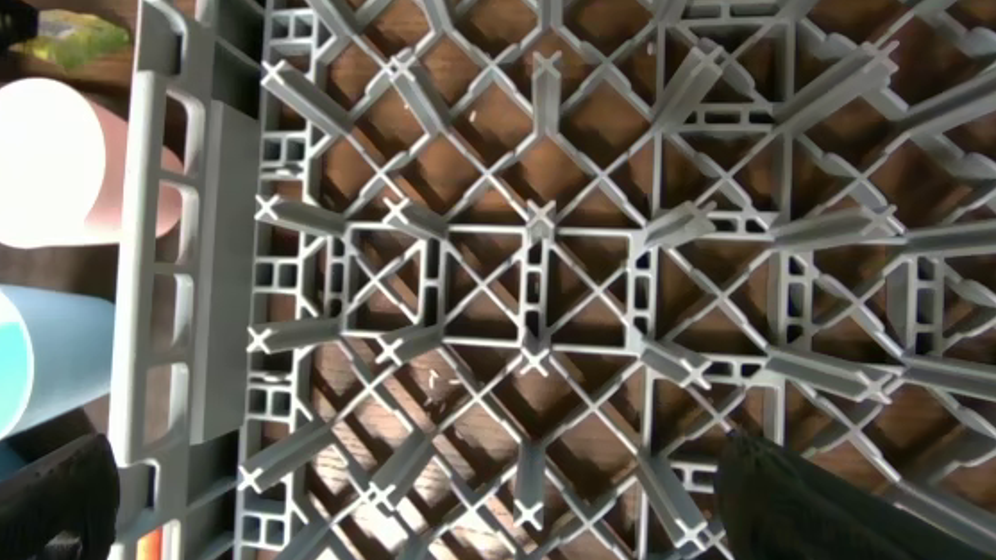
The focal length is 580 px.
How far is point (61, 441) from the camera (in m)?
0.345
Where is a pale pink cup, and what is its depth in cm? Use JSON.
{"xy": [43, 140], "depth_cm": 25.9}
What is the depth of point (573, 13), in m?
0.288
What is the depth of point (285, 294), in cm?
31.1
